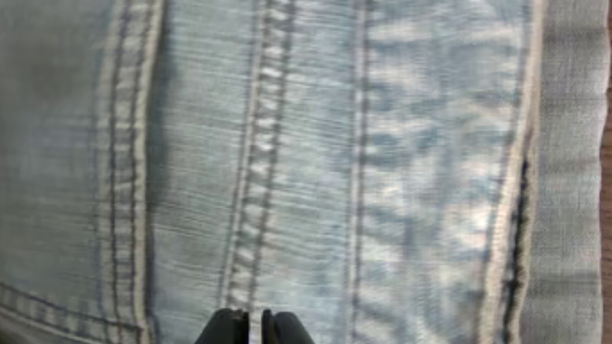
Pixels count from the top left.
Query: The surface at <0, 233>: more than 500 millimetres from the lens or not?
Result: no
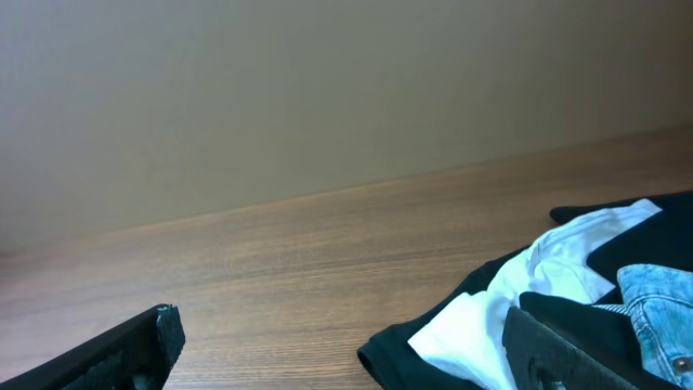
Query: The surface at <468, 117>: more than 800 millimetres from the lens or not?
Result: no
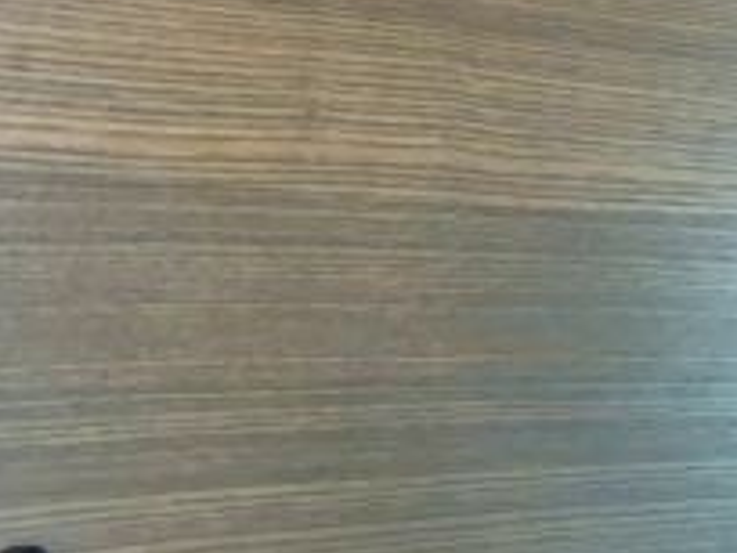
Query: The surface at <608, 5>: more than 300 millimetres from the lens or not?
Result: yes
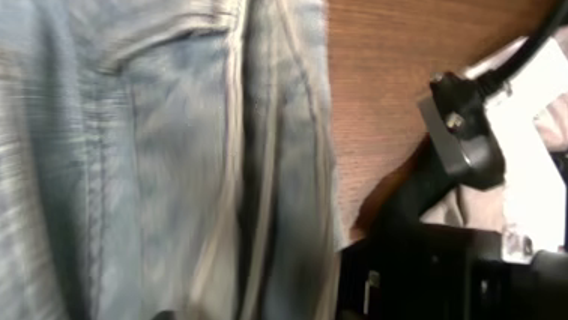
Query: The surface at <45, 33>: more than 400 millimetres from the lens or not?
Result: no
